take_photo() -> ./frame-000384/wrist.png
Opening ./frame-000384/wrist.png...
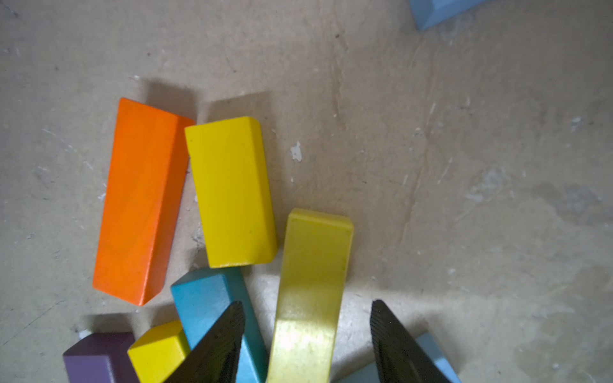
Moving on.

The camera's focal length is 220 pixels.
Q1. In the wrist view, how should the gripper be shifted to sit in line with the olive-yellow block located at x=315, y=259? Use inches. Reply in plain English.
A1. To center the olive-yellow block located at x=315, y=259 on the tool axis, the gripper moves 0.2 inches to the right and 0.8 inches up.

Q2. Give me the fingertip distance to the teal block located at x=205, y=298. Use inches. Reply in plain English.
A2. From the end effector fingertips to the teal block located at x=205, y=298 it is 1.9 inches.

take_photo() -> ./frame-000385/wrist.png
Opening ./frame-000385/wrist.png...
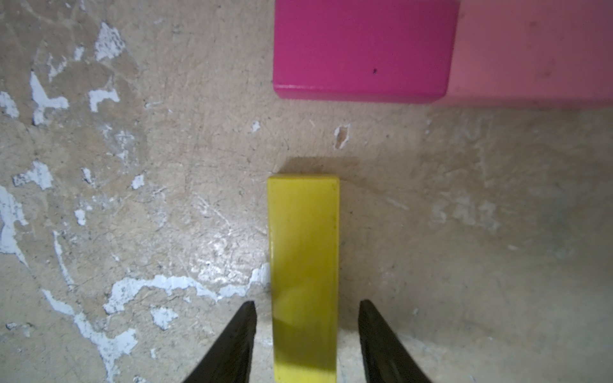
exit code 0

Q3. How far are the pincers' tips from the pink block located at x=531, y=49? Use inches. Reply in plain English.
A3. From the end effector fingertips to the pink block located at x=531, y=49 it is 4.7 inches.

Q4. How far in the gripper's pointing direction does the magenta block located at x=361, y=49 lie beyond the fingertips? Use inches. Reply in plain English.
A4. The fingertips would draw level with the magenta block located at x=361, y=49 after a forward move of 0.9 inches.

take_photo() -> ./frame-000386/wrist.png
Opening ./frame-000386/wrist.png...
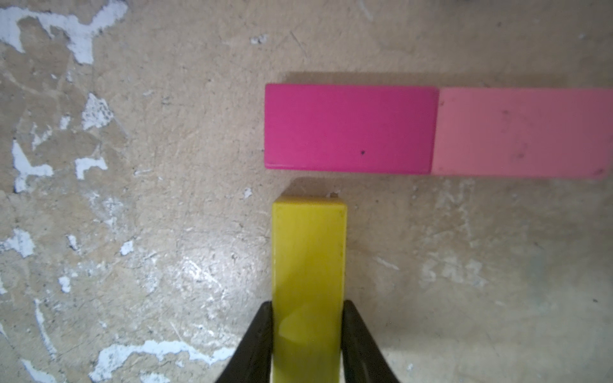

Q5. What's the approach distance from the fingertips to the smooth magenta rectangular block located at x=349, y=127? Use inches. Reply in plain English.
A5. Counting only the direction the gripper points, the smooth magenta rectangular block located at x=349, y=127 is ahead of the jaw tips by 0.6 inches.

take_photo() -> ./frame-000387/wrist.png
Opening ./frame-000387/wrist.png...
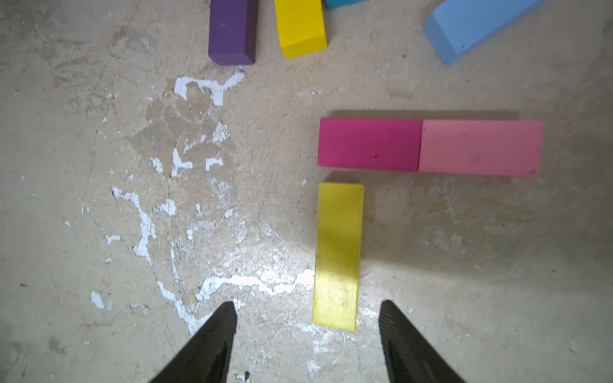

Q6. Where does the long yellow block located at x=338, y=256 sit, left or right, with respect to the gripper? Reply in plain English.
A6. From the hand's current position, the long yellow block located at x=338, y=256 is to the right.

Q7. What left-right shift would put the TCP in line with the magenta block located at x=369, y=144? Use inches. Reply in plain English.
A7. I need to move sideways to line up with the magenta block located at x=369, y=144, and the move is 1.5 inches to the right.

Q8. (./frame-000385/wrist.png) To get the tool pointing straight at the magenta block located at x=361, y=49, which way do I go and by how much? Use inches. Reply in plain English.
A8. The in-plane displacement between the gripper axis and the magenta block located at x=361, y=49 amounts to 0.7 inches to the right and 3.7 inches up.

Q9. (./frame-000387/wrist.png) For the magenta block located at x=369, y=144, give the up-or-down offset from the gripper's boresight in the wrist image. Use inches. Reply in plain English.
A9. Measured in the wrist cam image, the magenta block located at x=369, y=144's vertical distance from the end effector's aim line is 2.1 inches up.

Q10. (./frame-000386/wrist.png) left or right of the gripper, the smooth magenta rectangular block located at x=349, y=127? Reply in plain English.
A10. To center on the smooth magenta rectangular block located at x=349, y=127, the arm must translate right.

